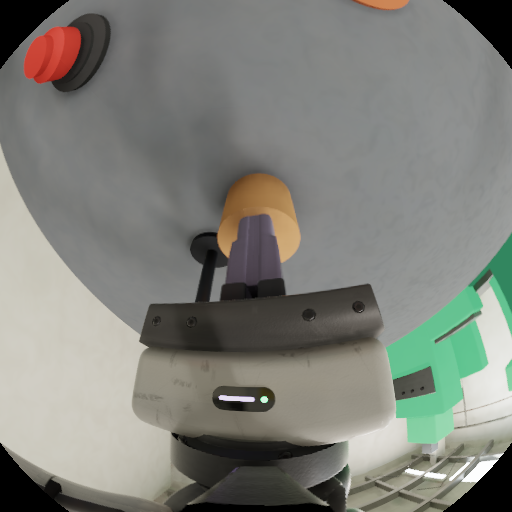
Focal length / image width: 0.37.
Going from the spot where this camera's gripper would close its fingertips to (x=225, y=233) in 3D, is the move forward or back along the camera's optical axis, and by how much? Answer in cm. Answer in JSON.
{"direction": "forward", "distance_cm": 1.9}

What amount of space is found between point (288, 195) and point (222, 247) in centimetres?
7.6

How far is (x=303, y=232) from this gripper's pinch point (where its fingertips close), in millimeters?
111

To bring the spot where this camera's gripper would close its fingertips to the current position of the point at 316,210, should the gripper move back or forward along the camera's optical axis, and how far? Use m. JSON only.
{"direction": "forward", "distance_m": 0.071}

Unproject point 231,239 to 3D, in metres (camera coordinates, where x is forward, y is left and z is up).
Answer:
(0.154, 0.020, 0.013)

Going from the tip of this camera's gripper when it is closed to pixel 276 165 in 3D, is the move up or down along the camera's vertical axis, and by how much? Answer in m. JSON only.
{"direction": "up", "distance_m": 0.071}

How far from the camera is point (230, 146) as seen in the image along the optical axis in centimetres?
15.1

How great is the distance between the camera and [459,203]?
0.537 feet

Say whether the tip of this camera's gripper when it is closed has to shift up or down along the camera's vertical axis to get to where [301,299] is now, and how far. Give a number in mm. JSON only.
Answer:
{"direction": "down", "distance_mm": 29}

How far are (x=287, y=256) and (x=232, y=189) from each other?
8.0cm

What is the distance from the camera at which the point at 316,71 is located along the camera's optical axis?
96 millimetres

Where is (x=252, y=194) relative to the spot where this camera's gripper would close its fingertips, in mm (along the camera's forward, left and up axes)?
(13, 6, 35)

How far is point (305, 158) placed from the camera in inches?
6.20

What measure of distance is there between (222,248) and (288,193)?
8.0 cm

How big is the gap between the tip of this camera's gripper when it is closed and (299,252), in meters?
0.134

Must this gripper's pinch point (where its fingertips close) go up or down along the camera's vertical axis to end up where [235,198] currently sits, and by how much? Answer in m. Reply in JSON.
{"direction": "up", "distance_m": 0.033}

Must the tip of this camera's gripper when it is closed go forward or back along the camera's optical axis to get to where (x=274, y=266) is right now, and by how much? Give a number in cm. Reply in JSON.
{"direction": "back", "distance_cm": 4.5}

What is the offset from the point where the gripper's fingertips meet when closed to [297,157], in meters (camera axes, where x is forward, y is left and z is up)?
(0.027, -0.035, 0.078)

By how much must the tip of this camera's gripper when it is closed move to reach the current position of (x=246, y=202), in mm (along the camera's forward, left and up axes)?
(6, 10, 26)

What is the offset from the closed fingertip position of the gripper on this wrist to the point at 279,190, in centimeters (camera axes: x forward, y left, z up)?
(2.6, -1.7, 4.3)
